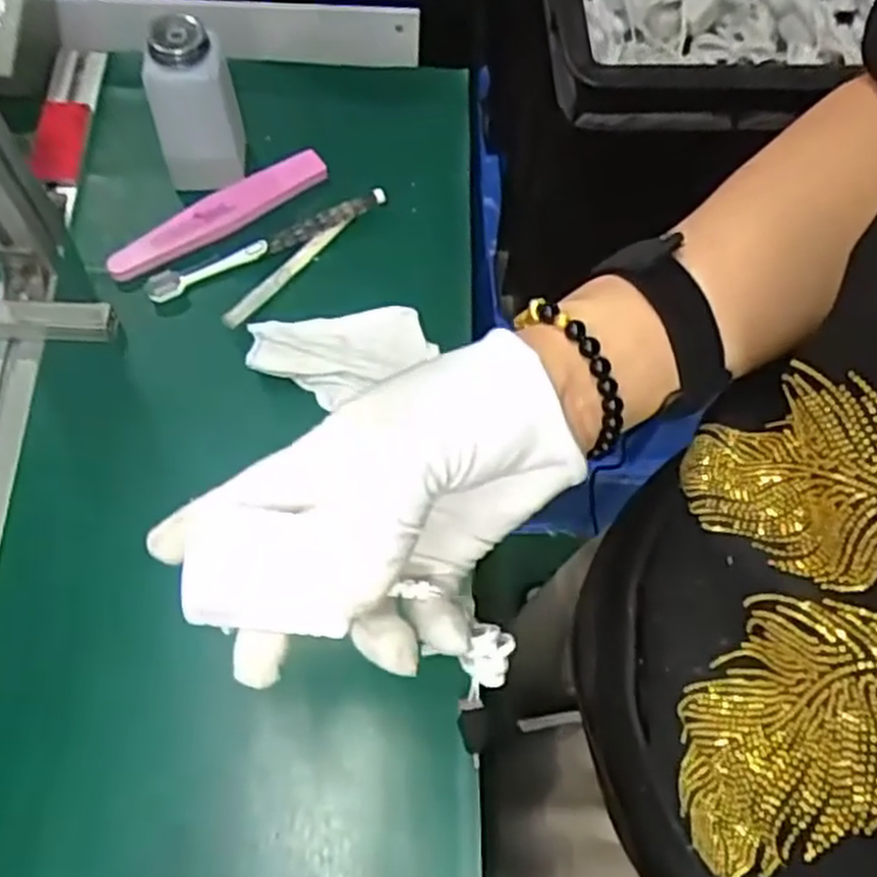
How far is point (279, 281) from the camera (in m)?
0.584
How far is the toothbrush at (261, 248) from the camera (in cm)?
59.0
